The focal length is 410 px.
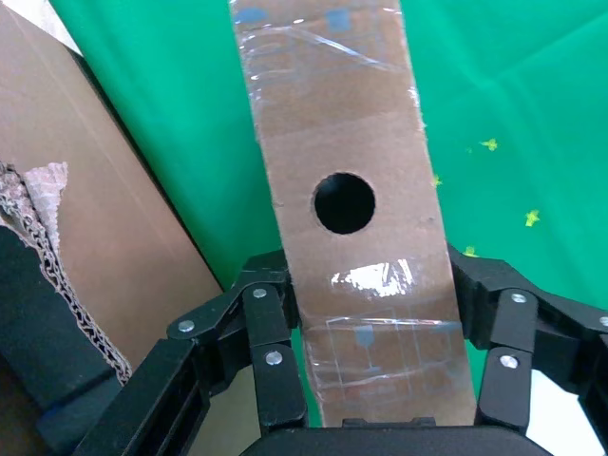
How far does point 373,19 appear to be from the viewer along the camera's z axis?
12.1cm

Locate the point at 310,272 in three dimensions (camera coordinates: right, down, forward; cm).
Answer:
(0.2, 1.4, 12.8)

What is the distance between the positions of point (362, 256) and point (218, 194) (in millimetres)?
249

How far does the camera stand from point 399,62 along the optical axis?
121 millimetres

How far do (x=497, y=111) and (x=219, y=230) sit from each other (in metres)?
0.272

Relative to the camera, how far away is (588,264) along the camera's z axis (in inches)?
15.26

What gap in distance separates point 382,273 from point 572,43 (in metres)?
0.377

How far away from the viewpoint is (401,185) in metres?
0.124

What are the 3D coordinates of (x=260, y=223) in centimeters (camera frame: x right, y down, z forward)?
(-3.6, -0.4, 36.0)

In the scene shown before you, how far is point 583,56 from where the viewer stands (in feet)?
1.201

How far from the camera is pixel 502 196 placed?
0.376 m

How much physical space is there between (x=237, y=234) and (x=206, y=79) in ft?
0.425

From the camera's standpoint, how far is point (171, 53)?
0.342 metres

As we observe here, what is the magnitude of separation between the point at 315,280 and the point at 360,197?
0.029m

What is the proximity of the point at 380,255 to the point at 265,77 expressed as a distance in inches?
2.51

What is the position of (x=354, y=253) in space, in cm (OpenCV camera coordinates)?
(1.6, 0.8, 12.7)

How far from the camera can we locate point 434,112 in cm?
36.5

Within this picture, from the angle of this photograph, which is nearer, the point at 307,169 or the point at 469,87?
the point at 307,169

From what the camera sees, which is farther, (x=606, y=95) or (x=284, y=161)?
(x=606, y=95)

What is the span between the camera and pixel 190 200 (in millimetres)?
353

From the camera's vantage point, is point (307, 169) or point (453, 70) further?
point (453, 70)
